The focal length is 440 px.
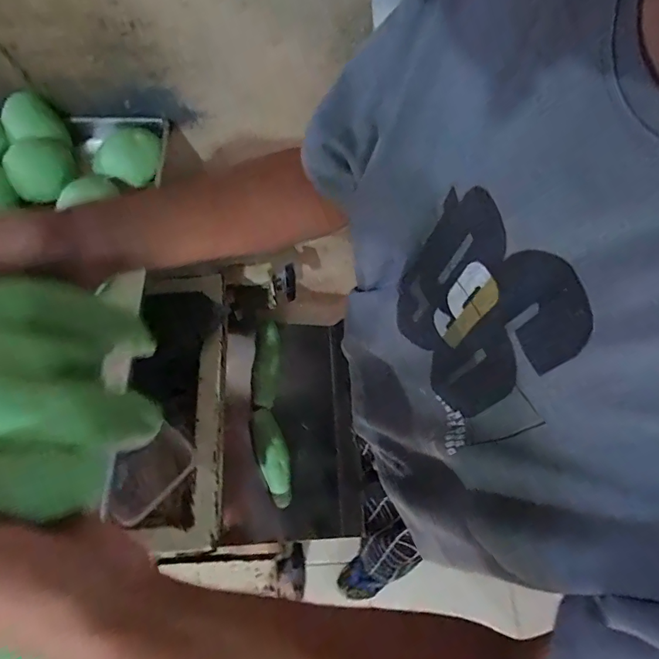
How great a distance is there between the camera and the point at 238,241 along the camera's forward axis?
38.3cm

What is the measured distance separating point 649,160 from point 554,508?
0.188 m

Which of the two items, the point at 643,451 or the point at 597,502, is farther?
the point at 597,502

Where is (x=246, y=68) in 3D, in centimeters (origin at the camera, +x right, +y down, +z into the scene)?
(-10.2, -32.1, 54.1)

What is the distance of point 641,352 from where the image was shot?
0.612 feet

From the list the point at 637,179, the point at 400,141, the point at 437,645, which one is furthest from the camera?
the point at 400,141

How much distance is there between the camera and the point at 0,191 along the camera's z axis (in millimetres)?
535

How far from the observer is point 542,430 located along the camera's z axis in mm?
252

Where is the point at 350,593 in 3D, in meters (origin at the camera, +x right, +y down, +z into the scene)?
(0.059, 0.732, 1.226)

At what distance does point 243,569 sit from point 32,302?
46.4cm

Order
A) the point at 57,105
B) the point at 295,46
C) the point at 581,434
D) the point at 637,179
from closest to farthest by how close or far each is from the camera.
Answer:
the point at 637,179 < the point at 581,434 < the point at 295,46 < the point at 57,105

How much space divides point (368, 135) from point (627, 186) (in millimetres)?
192

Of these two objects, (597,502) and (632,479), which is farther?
(597,502)

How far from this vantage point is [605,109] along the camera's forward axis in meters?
0.203

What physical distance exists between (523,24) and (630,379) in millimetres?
192

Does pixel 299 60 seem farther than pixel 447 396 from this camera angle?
Yes

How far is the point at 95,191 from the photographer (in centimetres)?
55.5

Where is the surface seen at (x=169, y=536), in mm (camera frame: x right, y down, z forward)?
(-199, 259, 550)

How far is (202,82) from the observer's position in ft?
1.815

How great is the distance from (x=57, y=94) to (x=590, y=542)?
723 mm

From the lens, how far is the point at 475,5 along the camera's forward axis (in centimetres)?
25.5

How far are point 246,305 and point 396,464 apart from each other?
50.6 cm

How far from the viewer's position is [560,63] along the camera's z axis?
0.221m
